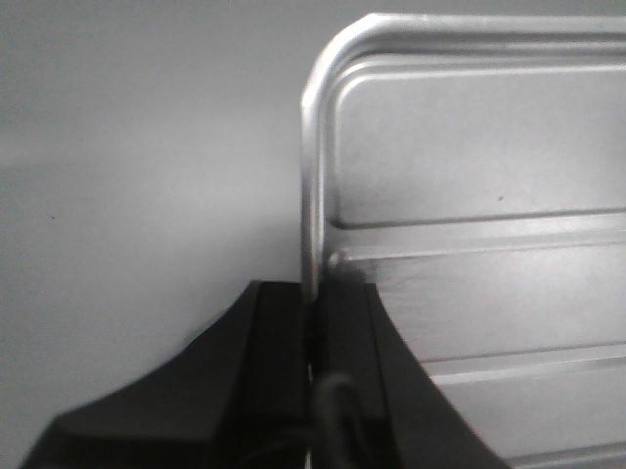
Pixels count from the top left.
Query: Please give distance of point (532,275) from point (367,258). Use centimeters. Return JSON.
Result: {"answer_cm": 5}
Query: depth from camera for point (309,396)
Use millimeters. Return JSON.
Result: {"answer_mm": 80}
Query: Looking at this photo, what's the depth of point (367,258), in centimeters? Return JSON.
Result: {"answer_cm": 13}
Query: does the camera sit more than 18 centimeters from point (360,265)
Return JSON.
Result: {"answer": false}
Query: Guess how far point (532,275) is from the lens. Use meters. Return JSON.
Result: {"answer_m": 0.14}
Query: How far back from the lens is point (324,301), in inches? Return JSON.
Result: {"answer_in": 4}
